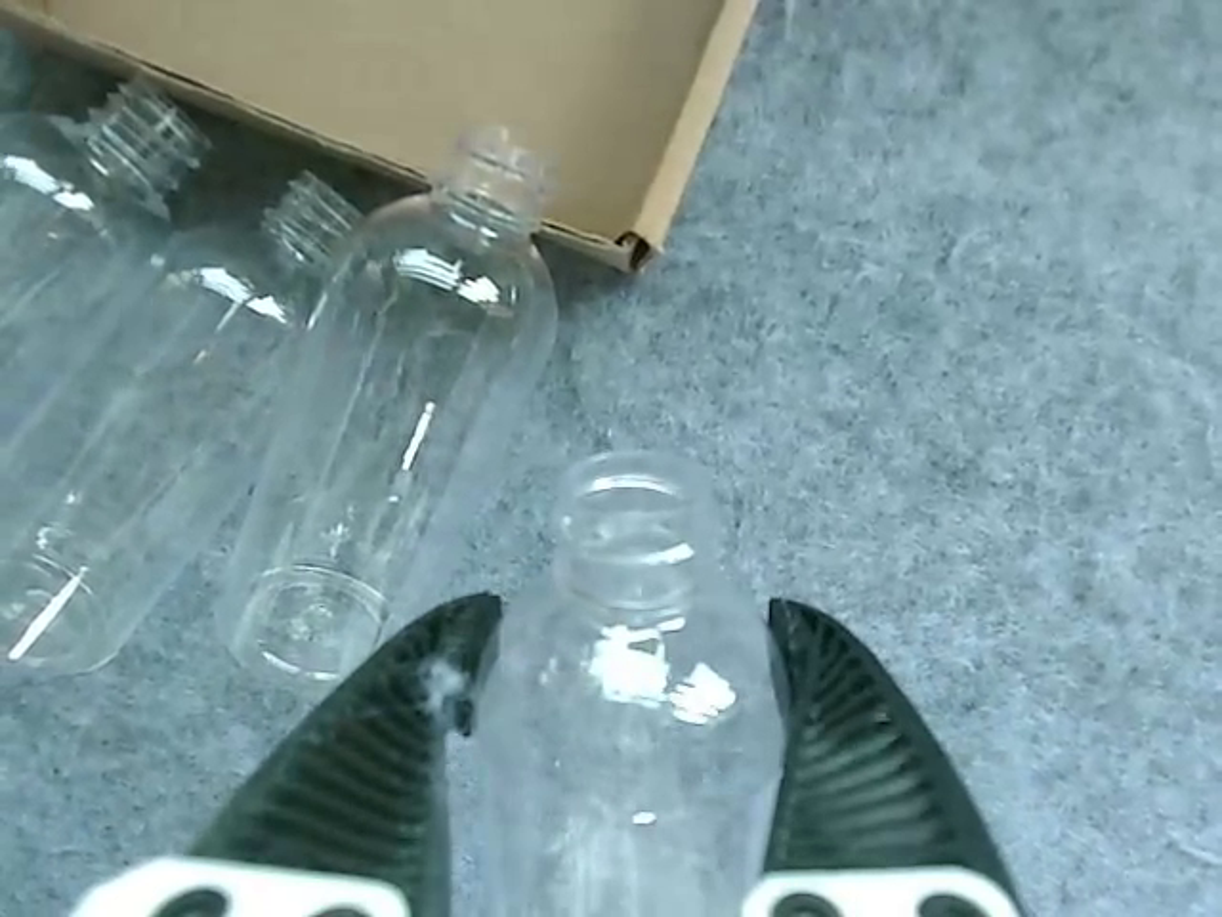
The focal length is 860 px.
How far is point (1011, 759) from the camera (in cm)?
20.7
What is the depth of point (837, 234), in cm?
19.6
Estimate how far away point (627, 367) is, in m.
0.197
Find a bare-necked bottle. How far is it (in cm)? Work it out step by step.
Position in the image: (134, 467)
Edges: (84, 361), (249, 487)
Span in the image = √((249 − 84)² + (487 − 361)²) = 208 px
Real span ≈ 4.6 cm
Distance from the camera = focal length × real span ÷ span in the image = 860 × 4.6 ÷ 208 = 19.0 cm
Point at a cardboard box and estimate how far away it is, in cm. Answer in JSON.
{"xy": [608, 85], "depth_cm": 19.1}
